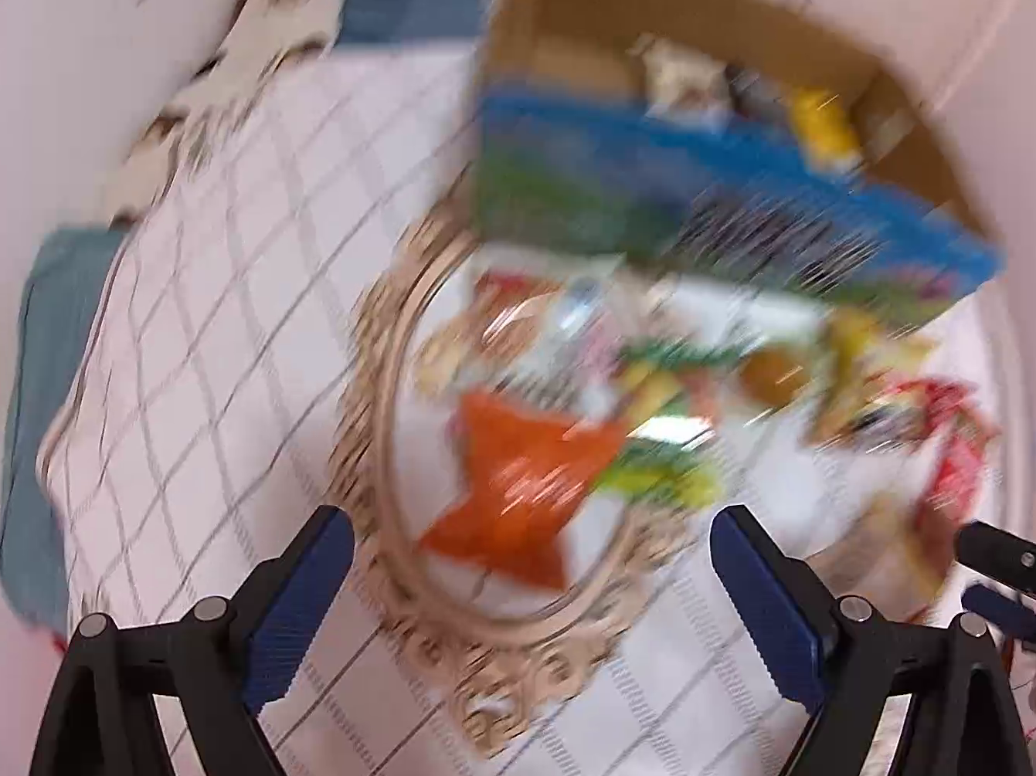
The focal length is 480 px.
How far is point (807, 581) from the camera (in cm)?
7.5
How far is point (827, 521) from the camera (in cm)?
22.1
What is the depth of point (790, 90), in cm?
32.2
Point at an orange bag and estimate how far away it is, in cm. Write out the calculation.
Pixel: (532, 465)
Endpoints: (497, 571), (545, 413)
Size in the image = sqrt((545 - 497)^2 + (571 - 413)^2) = 165 px
Real size ≈ 8.5 cm
Distance from the camera = focal length * real size / size in the image = 480 * 8.5 / 165 = 24.7 cm
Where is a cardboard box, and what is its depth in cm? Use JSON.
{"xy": [575, 169], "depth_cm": 18.5}
